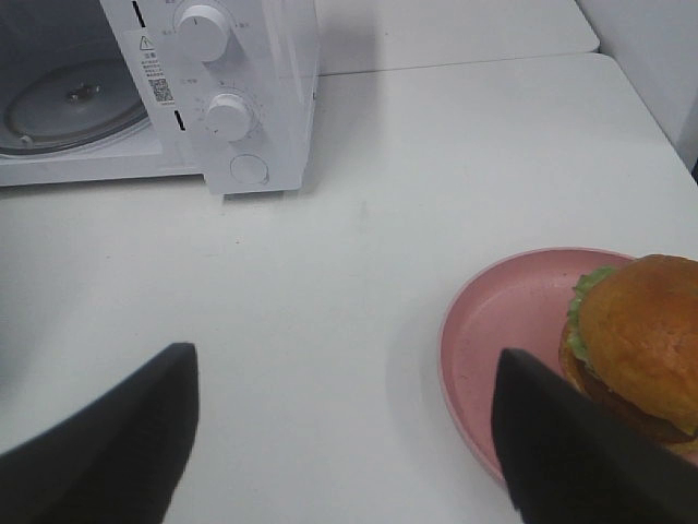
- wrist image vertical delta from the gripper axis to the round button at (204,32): Up 7.2cm.
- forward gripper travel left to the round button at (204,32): 32.5cm.
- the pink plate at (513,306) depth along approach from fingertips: 26.8cm.
